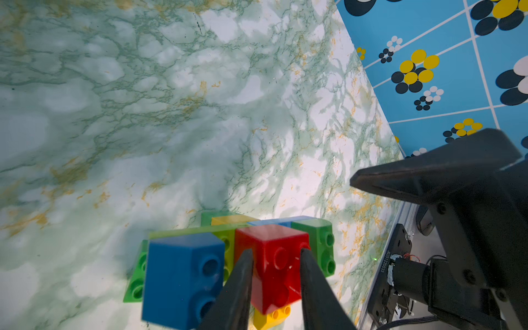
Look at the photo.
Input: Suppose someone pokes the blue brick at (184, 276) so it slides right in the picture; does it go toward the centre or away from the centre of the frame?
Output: toward the centre
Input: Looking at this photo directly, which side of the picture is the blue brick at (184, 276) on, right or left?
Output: left
